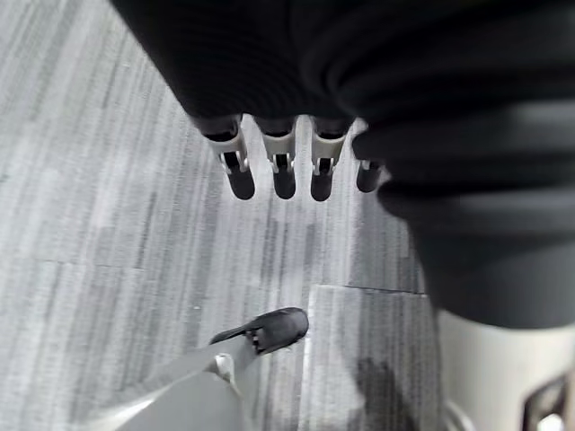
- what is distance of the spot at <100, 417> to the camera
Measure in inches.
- Looks like 5.4 in.
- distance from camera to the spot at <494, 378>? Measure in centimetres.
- Around 6.6 cm.
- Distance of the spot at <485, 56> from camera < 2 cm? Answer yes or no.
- No
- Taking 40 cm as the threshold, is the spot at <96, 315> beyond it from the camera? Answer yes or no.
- Yes
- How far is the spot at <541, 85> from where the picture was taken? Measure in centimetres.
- The spot at <541, 85> sits about 4.5 cm away.
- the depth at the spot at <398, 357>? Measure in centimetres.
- It's roughly 48.4 cm from the lens.
